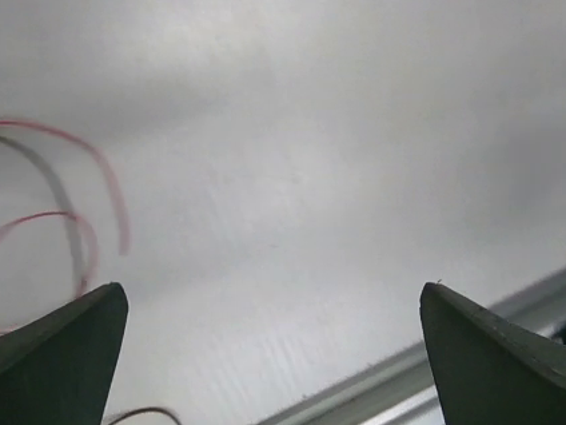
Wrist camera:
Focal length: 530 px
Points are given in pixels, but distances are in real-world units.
Euclidean the spot at pixel 107,330–the spot at pixel 94,352	0.4 inches
the spot at pixel 168,47 to the spot at pixel 62,94 straight line	1.9 inches
the spot at pixel 331,293 to the spot at pixel 199,246 straight line	3.2 inches
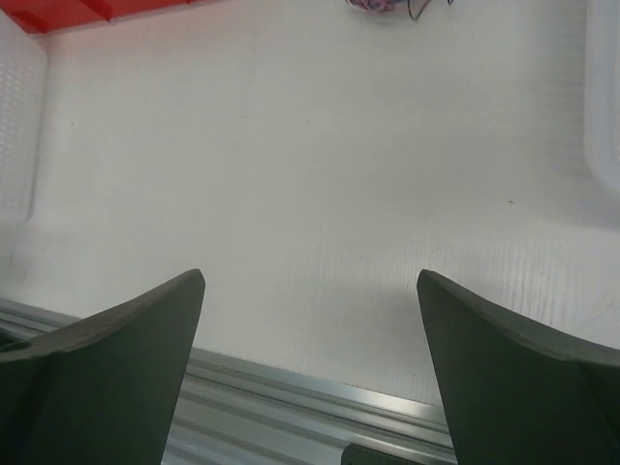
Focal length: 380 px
Euclidean the spot at pixel 40,215–the spot at pixel 164,222	9.5 inches
the spot at pixel 603,77 to the spot at pixel 329,35 straight line	11.1 inches
the spot at pixel 263,425 to the spot at pixel 473,289 straight line	9.8 inches
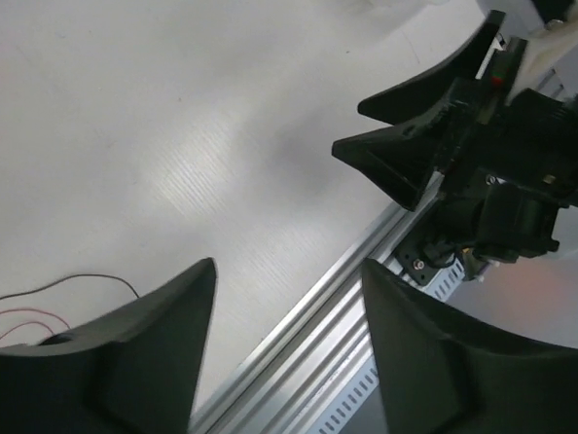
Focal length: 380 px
Euclidean the spot at pixel 263,275–the spot at pixel 471,238	10.4 inches
the spot at pixel 448,73 to the spot at pixel 464,29 straight line	12.5 inches
the spot at pixel 156,419 to the spot at pixel 115,231 straight line	13.2 inches
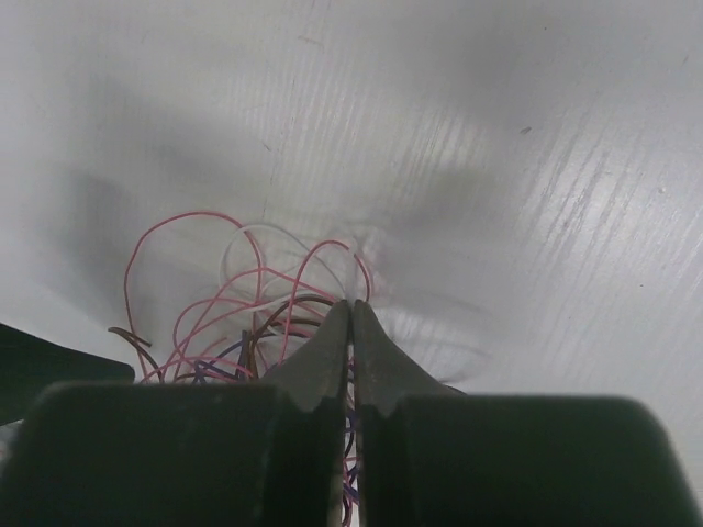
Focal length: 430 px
Euclidean the spot at pixel 98,60–the spot at pixel 208,284	4.4 inches
the spot at pixel 236,210 to the spot at pixel 531,309 straight line	5.1 inches
the spot at pixel 81,136 to the spot at pixel 629,328 straight line	9.9 inches
